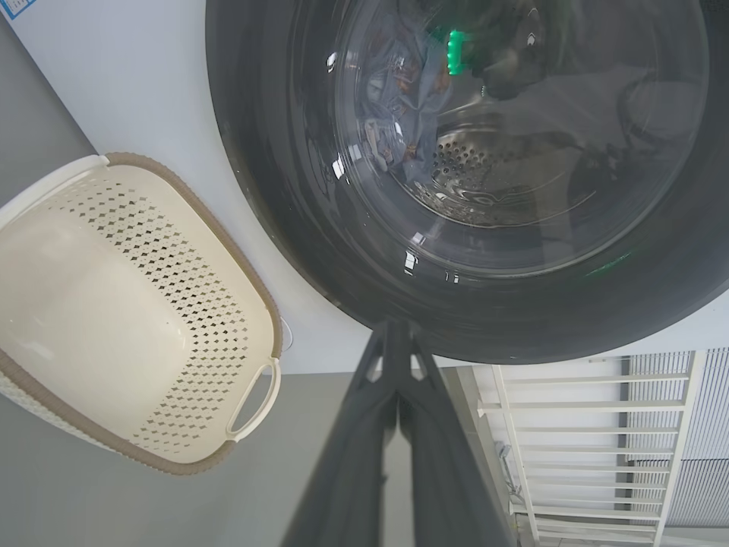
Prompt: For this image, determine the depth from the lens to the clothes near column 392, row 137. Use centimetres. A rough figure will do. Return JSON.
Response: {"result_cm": 37}

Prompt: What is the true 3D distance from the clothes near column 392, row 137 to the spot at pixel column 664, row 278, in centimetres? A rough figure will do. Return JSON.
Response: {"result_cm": 28}

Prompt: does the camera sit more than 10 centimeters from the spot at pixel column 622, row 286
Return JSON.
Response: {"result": true}

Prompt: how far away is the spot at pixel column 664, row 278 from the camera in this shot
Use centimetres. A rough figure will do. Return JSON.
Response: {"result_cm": 28}

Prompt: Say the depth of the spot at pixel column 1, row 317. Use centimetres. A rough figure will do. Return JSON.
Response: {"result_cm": 37}

